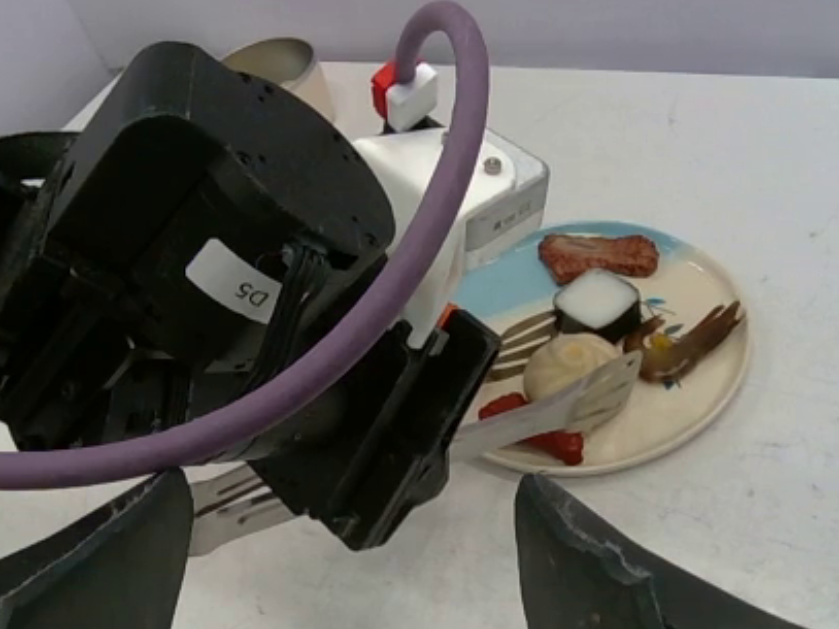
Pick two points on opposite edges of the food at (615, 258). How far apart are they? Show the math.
Real span ≈ 7.6 cm
Edges: (541, 258), (658, 258)
Span in pixels = 658 - 541 = 117 px
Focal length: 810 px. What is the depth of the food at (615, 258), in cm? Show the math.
Distance from the camera = focal length · real span / span in pixels = 810 · 7.6 / 117 = 52.6 cm
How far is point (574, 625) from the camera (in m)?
0.107
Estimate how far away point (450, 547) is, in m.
0.451
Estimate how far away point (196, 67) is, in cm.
18.0
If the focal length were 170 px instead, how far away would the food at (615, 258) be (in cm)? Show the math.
Distance from the camera = focal length · real span / span in pixels = 170 · 7.6 / 117 = 11.0 cm
